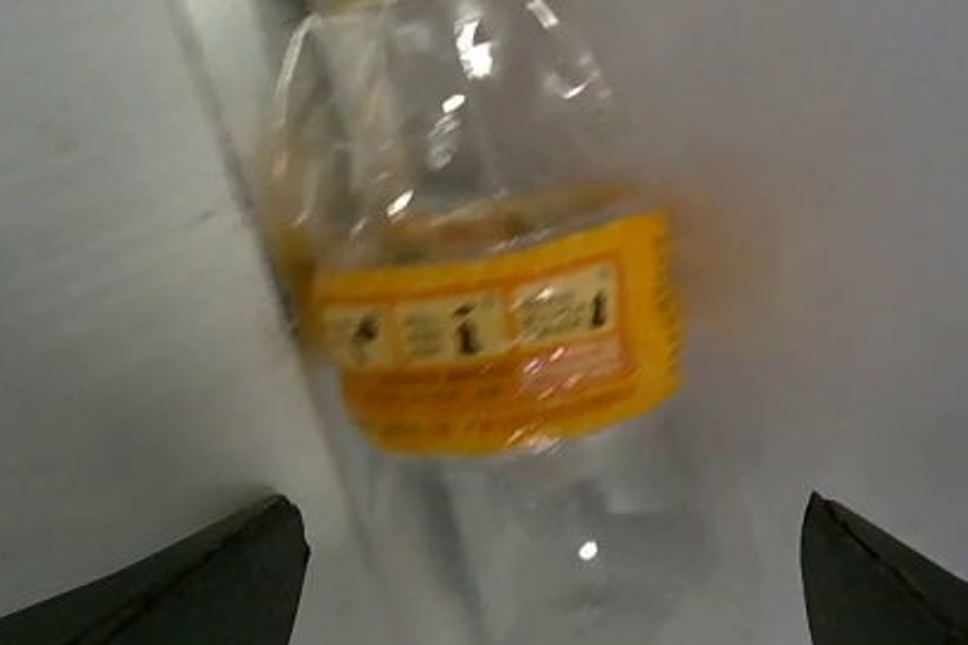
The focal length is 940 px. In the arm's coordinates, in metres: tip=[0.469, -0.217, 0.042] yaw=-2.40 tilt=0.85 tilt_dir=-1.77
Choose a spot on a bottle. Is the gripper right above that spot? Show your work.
Bottle: pixel (474, 222)
Going straight down, the gripper lands at: (452, 459)
Offset right in the image: about -0.007 m (as if seen from straight overhead; perspective puts the point's pixel right of the landing spot)
Offset up in the image: about 0.047 m
Image right, in the arm's axes = (cos(yaw), sin(yaw)) = (cos(-2.40), sin(-2.40)) = (-0.737, -0.675)
Image up, in the arm's axes = (-sin(yaw), cos(yaw)) = (0.675, -0.737)
Move = offset right * image right + offset up * image up = -0.007 * (-0.737, -0.675) + 0.047 * (0.675, -0.737) = (0.037, -0.030) m
Goal = tip + move = (0.469, -0.217) + (0.037, -0.030) = (0.506, -0.247) m
Distance to move = sqrt(0.037^2 + (-0.030)^2) = 0.048 m
Lined up (within 0.02 m)? 0.048 >= 0.02, so no
